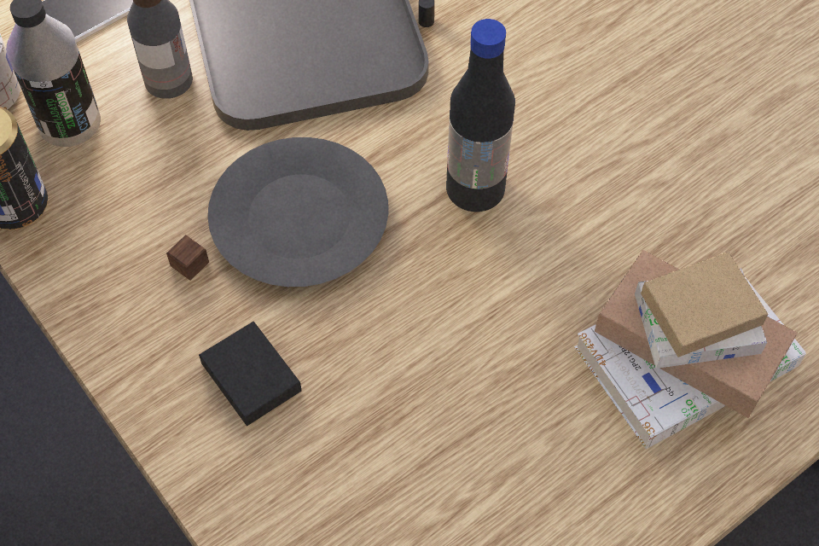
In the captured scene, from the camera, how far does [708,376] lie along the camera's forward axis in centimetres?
108.4

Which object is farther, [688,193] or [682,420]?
[688,193]

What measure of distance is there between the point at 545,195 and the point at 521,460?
0.289 metres

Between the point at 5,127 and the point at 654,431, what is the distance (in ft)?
2.137

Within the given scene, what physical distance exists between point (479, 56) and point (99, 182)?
0.433m

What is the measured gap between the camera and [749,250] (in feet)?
4.004

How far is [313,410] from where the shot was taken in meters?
1.130

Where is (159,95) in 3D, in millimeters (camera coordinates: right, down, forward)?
(-264, -188, 1313)

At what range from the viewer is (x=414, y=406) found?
113.2 centimetres

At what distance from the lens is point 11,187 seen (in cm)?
117.4

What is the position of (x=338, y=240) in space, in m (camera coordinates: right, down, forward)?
(-0.070, -0.032, 1.221)

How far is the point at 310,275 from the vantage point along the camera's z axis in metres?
1.189

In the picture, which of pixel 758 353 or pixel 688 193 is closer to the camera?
pixel 758 353

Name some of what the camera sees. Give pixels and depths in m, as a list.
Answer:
- bottle (480, 124): 1.123 m
- cap (426, 13): 1.350 m

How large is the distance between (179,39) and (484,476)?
1.773 ft

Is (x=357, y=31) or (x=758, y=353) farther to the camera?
(x=357, y=31)

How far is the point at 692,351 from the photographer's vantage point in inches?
41.95

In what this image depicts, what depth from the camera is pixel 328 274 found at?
1.188 meters
